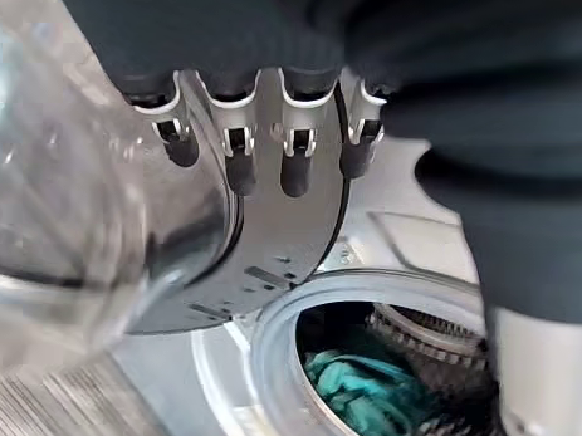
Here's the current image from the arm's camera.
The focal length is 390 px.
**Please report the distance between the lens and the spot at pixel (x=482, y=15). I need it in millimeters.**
~50 millimeters

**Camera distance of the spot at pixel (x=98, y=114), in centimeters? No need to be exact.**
~21 centimeters

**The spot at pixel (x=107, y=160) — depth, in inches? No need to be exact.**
~8 inches

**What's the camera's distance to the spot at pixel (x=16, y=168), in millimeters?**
~198 millimeters

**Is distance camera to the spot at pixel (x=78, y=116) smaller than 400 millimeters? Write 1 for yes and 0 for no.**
1

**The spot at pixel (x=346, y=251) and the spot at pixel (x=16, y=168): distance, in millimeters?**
~216 millimeters

